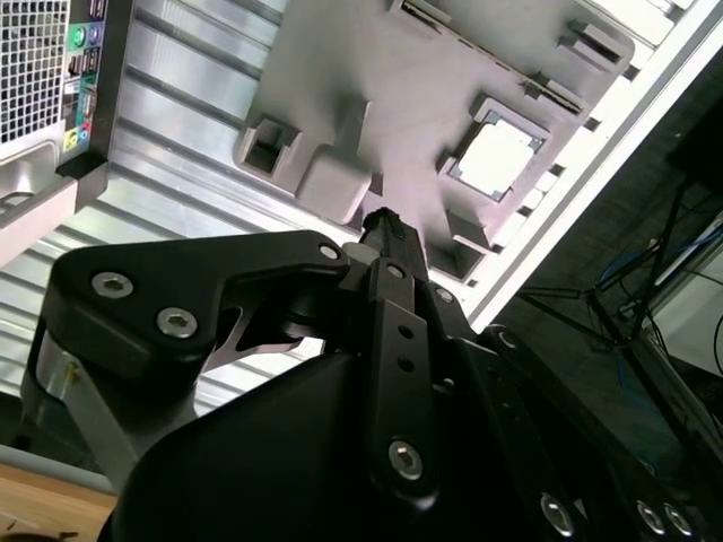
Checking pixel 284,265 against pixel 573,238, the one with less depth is pixel 284,265.
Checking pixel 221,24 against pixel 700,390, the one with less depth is pixel 221,24.
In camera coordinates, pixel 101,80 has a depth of 0.307 m.
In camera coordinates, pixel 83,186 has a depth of 0.318 m.
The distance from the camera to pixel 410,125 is 0.327 m.
